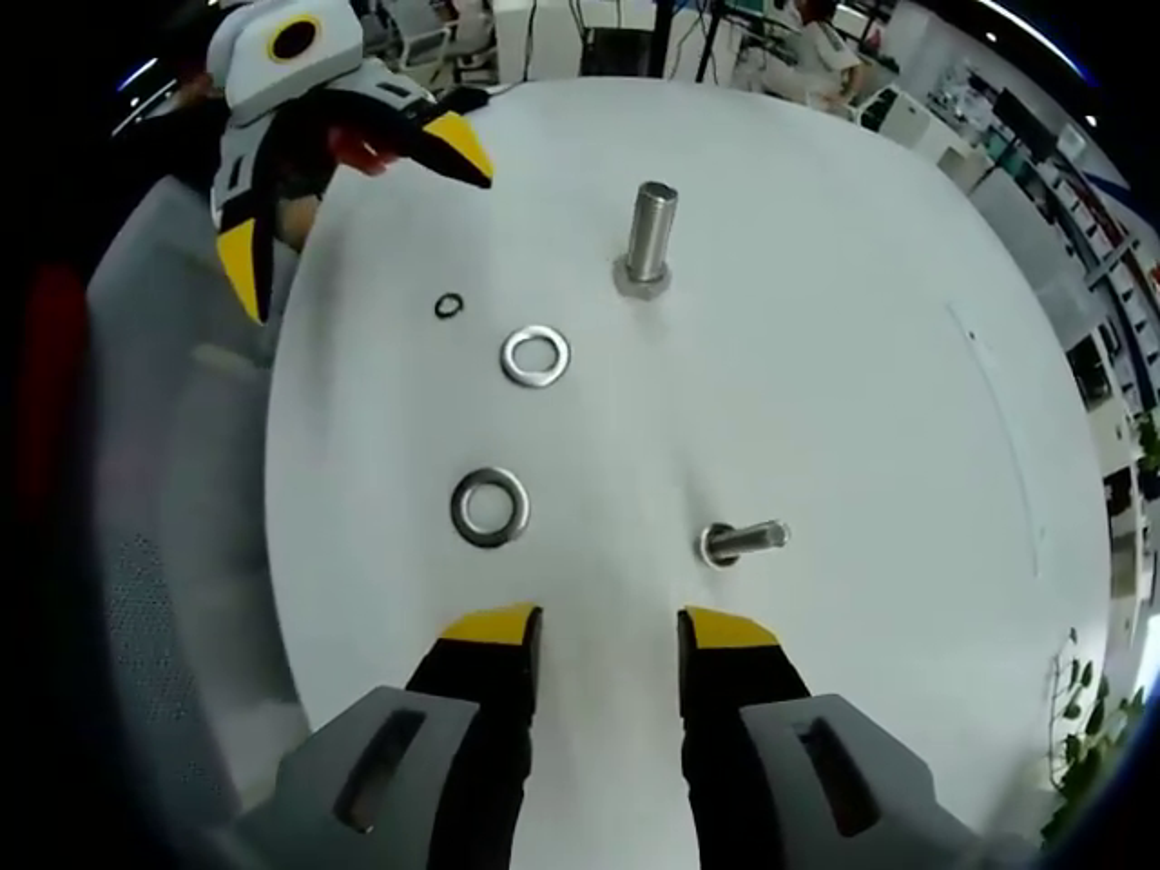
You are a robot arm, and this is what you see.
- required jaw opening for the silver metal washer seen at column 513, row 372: 0.035 metres
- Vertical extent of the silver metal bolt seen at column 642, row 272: 0.066 metres
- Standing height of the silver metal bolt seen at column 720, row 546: 0.060 metres
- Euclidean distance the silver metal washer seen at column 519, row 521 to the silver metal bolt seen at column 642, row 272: 0.141 metres
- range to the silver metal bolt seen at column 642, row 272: 0.191 metres
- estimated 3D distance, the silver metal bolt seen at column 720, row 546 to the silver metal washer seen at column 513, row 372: 0.125 metres
